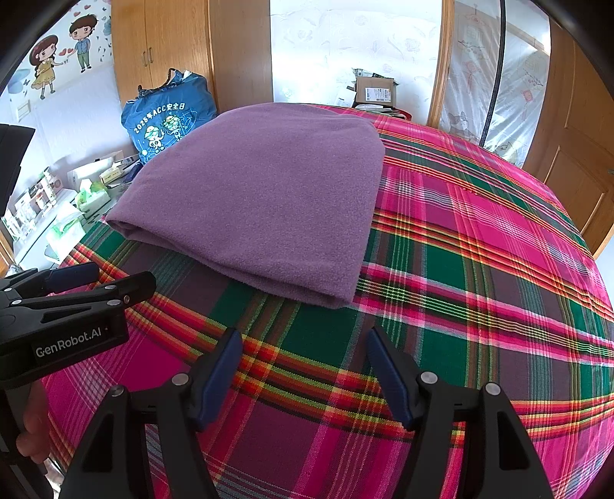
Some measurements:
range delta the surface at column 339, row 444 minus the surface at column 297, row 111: -13 centimetres
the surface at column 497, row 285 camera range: 15 centimetres
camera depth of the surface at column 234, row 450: 9 centimetres
